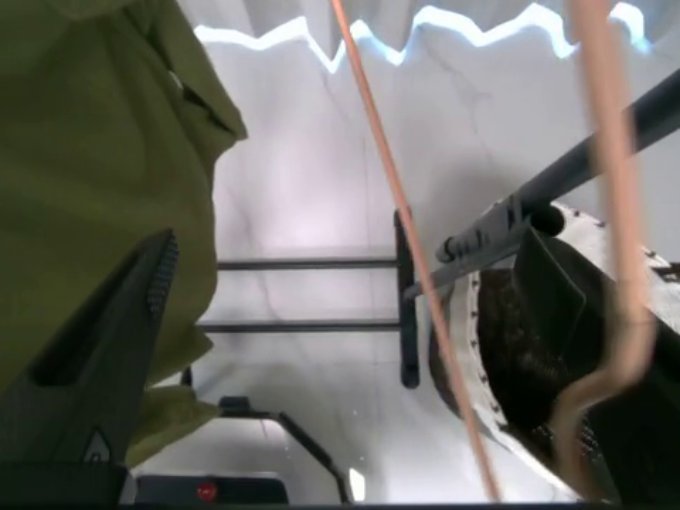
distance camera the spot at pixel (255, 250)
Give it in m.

1.086 metres

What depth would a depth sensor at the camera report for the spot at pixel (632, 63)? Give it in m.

1.172 metres

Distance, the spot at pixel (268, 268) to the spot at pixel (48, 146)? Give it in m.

0.784 metres

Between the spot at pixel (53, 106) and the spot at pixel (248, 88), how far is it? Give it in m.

0.905 metres

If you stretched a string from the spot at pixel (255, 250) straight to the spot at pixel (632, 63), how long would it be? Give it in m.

1.049 metres

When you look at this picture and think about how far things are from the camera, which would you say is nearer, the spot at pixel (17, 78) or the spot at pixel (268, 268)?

the spot at pixel (17, 78)

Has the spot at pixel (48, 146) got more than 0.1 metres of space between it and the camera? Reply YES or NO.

YES

